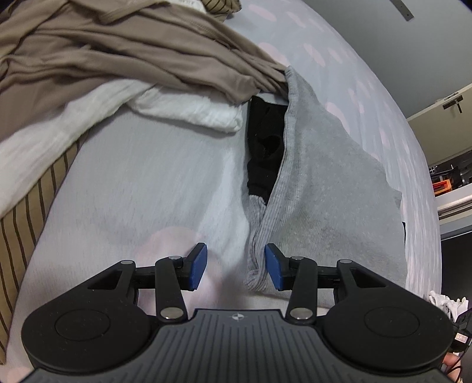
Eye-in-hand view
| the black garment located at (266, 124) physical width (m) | 0.032 |
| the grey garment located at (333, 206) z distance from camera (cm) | 23.5 |
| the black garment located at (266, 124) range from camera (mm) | 215 |
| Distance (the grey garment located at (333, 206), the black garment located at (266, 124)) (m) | 0.118 |
